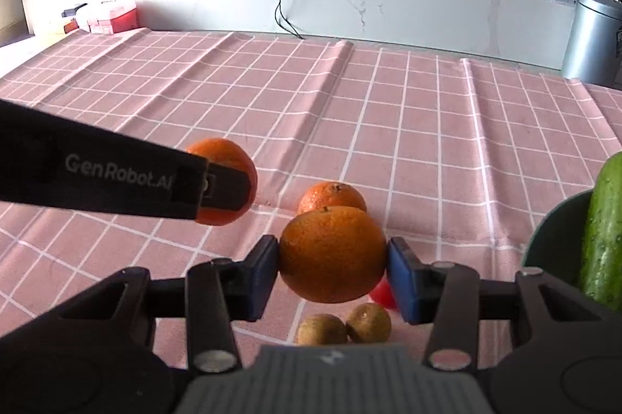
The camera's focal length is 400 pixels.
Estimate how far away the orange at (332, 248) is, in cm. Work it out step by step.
Actual size ≈ 3.4 cm
Opposite edges: (332, 206), (332, 303)
Size in the image = 303 − 206 = 97 px
Distance from the camera = focal length × actual size / size in the image = 400 × 3.4 / 97 = 14.0 cm
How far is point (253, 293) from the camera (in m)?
0.099
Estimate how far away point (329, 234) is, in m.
0.133
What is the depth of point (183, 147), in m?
0.350
